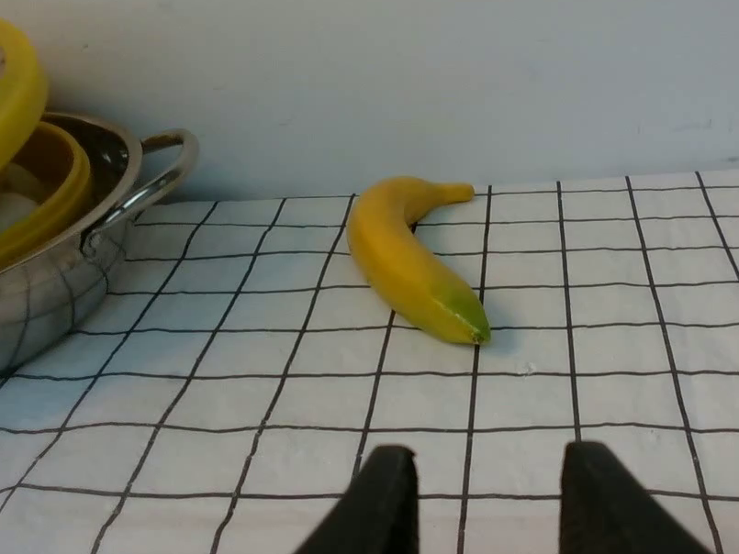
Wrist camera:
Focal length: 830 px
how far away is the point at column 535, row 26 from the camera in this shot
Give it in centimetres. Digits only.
52.8
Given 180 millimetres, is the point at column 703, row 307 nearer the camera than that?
no
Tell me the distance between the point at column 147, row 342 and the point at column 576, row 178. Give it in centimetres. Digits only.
31.2
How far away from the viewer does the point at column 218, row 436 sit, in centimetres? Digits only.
40.3
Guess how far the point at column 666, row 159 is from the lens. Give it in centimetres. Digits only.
57.3
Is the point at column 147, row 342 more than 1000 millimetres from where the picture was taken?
no
